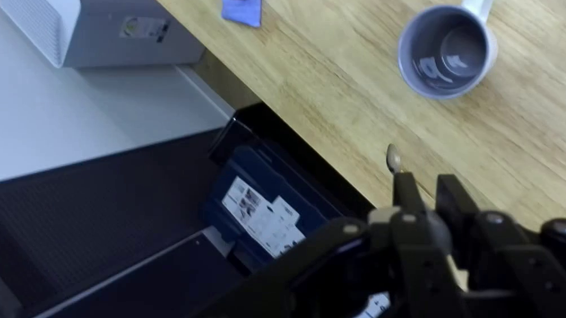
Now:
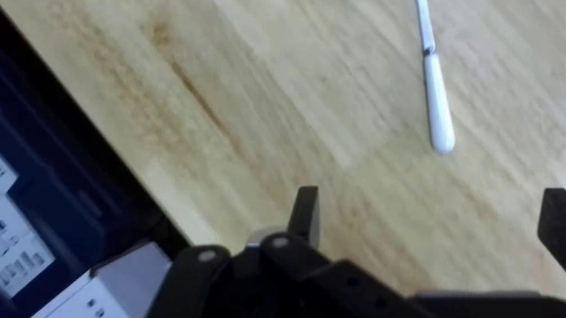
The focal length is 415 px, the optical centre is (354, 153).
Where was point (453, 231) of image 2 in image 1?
out of view
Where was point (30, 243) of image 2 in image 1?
hidden
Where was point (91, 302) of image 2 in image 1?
hidden
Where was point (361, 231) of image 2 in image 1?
hidden
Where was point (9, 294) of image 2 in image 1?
hidden
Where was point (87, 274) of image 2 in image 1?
hidden
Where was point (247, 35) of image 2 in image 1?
[438, 151]
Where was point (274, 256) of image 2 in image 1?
on the gripper
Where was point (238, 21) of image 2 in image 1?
[432, 145]
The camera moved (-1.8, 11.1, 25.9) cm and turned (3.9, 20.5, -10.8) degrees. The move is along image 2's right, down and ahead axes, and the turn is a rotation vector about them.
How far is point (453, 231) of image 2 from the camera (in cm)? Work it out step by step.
Same point in image 1: out of view, so can't triangulate
Depth ≈ 26.8 cm
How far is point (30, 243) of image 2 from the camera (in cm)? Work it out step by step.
Same point in image 1: hidden, so can't triangulate
Depth ≈ 56.0 cm
